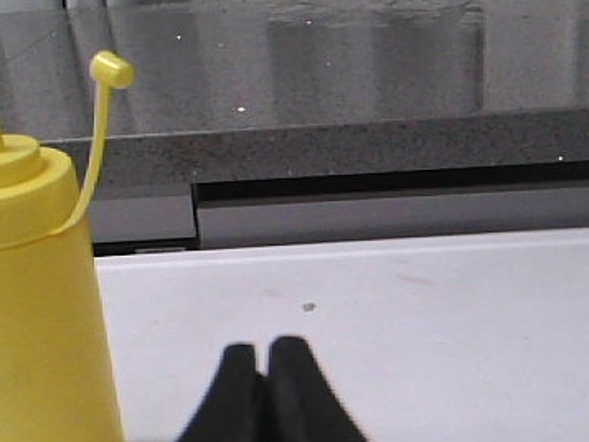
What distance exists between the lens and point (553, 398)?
43.4 centimetres

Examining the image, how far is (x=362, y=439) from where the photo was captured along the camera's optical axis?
89mm

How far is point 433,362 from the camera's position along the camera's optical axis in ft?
1.539

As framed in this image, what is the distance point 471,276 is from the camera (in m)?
0.556

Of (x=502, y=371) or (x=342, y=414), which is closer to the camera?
(x=342, y=414)

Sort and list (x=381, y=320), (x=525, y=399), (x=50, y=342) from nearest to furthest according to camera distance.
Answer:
(x=50, y=342)
(x=525, y=399)
(x=381, y=320)

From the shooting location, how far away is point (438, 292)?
1.768ft

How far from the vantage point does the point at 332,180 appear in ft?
2.059

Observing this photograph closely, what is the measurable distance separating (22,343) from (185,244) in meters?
0.319

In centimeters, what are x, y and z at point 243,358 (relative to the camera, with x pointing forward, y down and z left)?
(10.8, 1.8, 0.7)

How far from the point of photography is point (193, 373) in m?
0.475

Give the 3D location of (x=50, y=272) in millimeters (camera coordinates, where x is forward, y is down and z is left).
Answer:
(313, 20, 95)

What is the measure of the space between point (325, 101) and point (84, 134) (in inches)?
7.26

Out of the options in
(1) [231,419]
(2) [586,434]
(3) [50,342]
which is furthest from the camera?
(2) [586,434]

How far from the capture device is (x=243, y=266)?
0.591 m

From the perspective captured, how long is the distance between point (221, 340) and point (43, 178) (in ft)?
0.727

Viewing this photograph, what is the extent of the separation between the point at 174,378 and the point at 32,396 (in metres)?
0.148

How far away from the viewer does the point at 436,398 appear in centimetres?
43.9

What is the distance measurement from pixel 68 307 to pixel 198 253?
0.958 feet

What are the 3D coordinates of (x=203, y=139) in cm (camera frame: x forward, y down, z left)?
(57.6, -5.8, 6.5)

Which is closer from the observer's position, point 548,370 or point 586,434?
point 586,434

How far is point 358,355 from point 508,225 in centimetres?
20.3

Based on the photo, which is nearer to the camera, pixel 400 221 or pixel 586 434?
pixel 586 434
